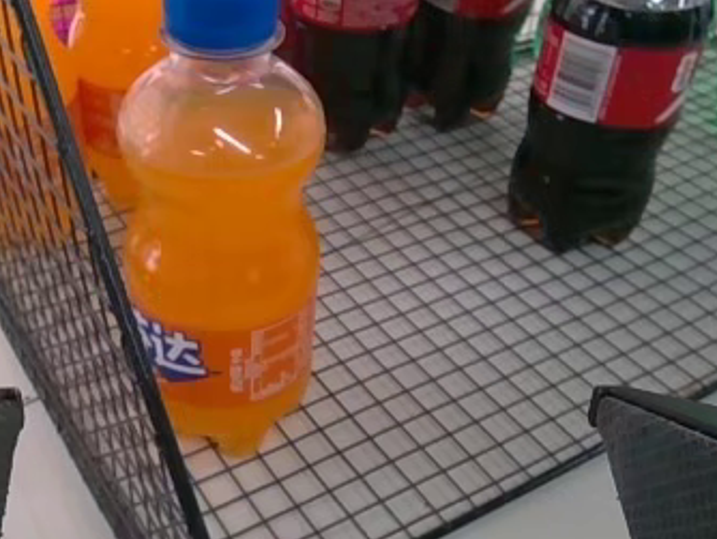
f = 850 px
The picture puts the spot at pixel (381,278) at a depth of 370 millimetres.
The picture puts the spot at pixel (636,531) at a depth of 100 millimetres.
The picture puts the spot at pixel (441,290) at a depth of 366 millimetres.
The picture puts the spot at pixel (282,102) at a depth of 221 millimetres.
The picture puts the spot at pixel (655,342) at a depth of 351 millimetres.
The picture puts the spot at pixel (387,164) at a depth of 440 millimetres.
